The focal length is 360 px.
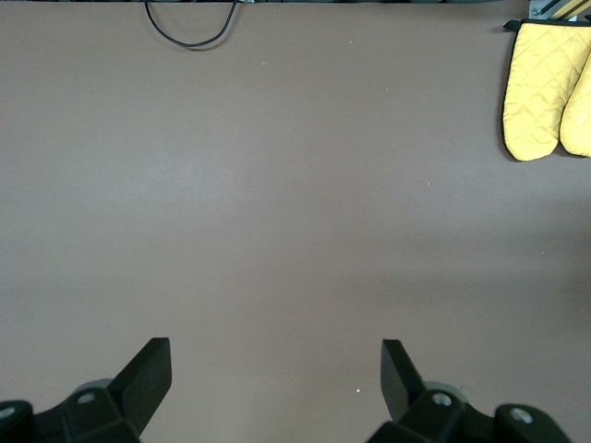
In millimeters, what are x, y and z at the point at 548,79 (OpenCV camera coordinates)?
(426, -249, 605)

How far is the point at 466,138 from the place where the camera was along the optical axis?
624 millimetres

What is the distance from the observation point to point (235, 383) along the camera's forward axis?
0.649 m

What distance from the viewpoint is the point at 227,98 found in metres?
0.621

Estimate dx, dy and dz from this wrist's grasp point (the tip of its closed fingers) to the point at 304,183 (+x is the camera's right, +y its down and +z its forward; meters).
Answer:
(0.021, -0.136, 0.463)

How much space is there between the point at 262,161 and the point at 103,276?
0.352 meters

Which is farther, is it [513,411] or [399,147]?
[399,147]

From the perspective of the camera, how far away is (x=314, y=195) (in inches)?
24.73

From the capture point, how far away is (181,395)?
0.650 m

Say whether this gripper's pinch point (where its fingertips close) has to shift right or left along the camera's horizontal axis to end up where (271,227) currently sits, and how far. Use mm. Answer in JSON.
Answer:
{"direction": "left", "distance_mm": 36}

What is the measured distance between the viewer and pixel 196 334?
25.34 inches

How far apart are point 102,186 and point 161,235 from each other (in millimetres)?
135

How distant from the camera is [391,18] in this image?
2.010 feet

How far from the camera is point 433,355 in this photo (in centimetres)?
64.5

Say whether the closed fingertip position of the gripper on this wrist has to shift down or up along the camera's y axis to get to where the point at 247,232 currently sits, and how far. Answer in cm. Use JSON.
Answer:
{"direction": "up", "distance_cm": 5.1}

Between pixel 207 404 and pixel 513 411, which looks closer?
pixel 513 411

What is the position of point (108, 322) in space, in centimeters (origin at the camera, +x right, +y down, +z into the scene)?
(-34.4, 17.6, 64.3)

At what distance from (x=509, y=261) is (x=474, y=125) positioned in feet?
0.823

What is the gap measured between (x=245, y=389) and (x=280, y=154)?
0.428 meters

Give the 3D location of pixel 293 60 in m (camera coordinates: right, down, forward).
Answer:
(-0.009, -0.286, 0.617)

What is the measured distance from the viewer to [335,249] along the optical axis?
0.633 meters

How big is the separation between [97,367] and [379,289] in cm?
53.3

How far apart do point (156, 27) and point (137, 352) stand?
0.575 m

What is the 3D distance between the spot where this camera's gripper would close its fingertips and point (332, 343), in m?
0.508
